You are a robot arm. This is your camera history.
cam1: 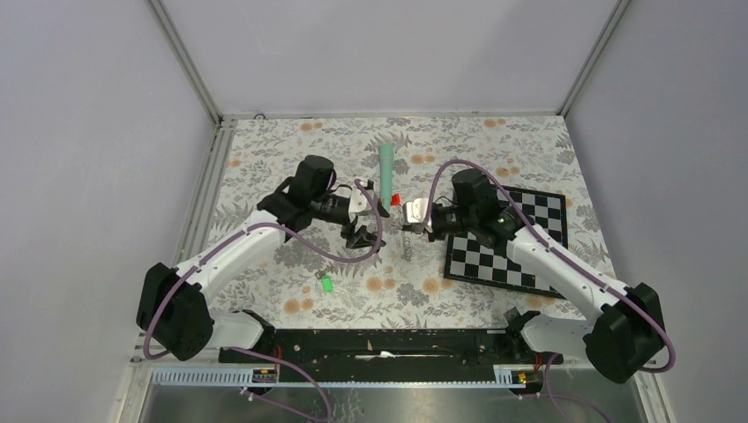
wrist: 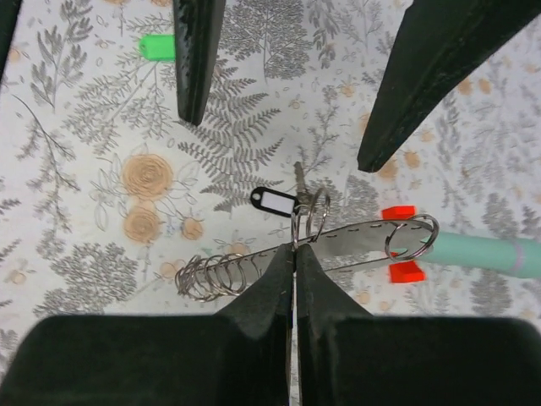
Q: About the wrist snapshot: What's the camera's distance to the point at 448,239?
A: 35.3 cm.
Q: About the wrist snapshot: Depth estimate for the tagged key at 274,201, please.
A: 34.1 cm.
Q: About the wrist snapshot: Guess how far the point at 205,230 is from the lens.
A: 32.0 cm.
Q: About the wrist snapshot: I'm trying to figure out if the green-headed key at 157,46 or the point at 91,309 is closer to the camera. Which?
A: The point at 91,309.
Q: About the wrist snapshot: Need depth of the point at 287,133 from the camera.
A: 36.2 cm.
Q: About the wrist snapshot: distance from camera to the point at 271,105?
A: 36.2 cm.
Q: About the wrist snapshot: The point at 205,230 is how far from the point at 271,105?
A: 13.9 cm.
